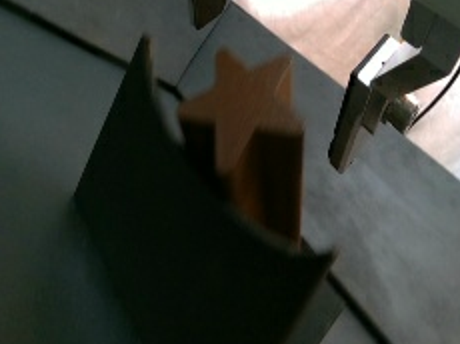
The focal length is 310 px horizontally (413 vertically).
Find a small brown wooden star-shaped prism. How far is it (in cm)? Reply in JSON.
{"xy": [245, 133], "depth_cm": 12.2}
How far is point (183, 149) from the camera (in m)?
0.135
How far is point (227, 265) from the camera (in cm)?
11.3
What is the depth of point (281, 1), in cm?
62.6
